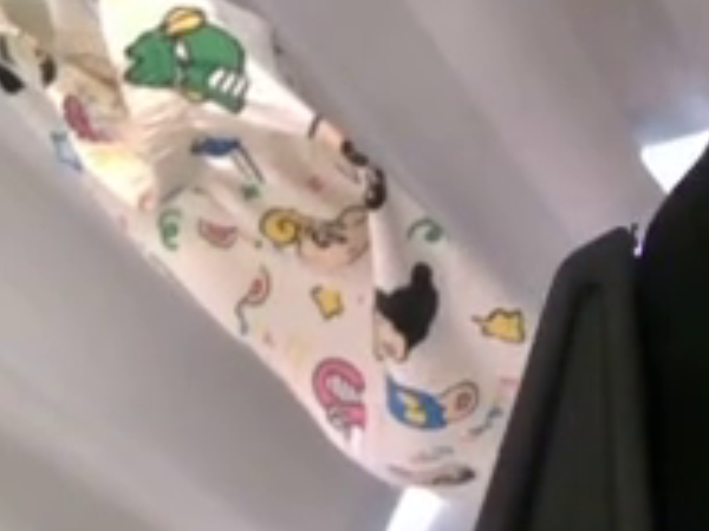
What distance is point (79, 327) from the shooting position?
114.2 cm

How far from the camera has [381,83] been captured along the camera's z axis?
1159mm

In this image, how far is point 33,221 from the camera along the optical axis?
1.068 m

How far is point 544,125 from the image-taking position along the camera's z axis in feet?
4.201

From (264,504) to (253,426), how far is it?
11.5cm

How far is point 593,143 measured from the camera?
1327 mm

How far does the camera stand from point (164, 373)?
1222 millimetres

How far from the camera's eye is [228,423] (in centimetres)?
129.6

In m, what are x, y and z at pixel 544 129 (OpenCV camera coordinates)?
(0.211, -0.153, 1.282)

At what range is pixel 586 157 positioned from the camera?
1.333m

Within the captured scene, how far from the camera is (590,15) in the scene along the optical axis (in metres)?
1.265

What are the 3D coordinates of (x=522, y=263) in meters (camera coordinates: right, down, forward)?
(0.194, -0.003, 1.330)

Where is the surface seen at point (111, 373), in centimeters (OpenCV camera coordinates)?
(-23.3, 10.6, 118.6)
